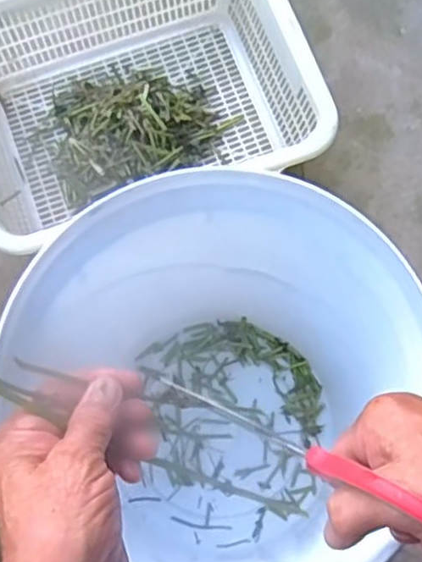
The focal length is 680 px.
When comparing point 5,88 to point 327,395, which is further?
point 5,88

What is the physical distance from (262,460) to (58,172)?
0.436 metres

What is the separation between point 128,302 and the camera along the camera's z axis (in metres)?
0.784

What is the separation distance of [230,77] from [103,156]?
0.205m

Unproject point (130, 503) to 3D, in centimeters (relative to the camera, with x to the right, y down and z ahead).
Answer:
(-9.0, 25.0, 74.6)

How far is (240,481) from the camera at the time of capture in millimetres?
752

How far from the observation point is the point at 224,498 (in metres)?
0.749

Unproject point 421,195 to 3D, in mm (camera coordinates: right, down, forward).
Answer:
(264, -107, 865)

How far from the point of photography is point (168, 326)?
0.806m

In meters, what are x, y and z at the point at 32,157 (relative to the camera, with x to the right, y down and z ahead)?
(-0.228, -0.157, 0.882)

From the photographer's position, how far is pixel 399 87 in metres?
0.926

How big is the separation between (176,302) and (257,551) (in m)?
0.297

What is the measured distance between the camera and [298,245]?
1.815ft

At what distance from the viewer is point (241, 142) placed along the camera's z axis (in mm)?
888

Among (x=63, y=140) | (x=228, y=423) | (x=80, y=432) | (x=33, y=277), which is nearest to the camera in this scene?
(x=80, y=432)

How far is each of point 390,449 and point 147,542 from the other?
48.6 cm

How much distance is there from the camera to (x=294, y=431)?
0.758 metres

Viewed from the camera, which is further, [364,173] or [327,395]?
[364,173]

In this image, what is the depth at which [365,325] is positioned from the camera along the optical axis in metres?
0.588

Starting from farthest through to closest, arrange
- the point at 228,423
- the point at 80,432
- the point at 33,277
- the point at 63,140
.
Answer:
the point at 63,140 → the point at 228,423 → the point at 33,277 → the point at 80,432

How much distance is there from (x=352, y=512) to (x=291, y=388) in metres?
0.453

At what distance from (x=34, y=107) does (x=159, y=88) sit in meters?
0.172
